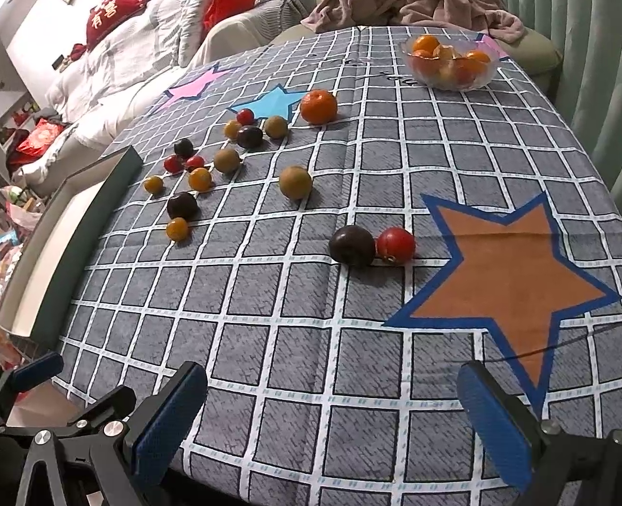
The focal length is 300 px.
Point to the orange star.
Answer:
(508,283)

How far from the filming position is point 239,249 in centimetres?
21.7

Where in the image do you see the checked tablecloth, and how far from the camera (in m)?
(338, 385), 0.143 m

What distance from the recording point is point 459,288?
0.157 meters

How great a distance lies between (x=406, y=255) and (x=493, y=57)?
29.2 centimetres

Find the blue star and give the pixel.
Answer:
[268, 102]

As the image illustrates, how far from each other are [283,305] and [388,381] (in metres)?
0.078

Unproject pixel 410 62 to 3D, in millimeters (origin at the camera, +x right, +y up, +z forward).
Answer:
(112, 230, 288)

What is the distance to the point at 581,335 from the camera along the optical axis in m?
0.115

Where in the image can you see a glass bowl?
(452, 65)

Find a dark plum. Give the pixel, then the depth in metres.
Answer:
(351,247), 0.173 metres

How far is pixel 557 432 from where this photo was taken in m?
0.048

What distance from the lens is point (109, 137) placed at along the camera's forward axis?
1.282m

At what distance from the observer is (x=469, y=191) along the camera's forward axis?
0.196 meters

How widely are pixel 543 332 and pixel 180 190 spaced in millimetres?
335

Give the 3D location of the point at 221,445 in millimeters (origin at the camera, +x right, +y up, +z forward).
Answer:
(-53, -106, 136)

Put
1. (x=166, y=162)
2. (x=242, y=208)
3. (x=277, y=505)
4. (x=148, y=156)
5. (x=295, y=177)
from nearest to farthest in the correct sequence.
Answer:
(x=277, y=505), (x=295, y=177), (x=242, y=208), (x=166, y=162), (x=148, y=156)

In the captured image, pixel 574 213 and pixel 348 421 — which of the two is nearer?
pixel 348 421

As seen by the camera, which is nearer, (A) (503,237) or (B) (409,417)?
(B) (409,417)

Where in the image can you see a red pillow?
(116, 5)

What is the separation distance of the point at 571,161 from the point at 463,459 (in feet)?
0.863

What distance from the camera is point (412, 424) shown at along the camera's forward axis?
121 mm

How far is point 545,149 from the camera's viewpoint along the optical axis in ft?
0.667
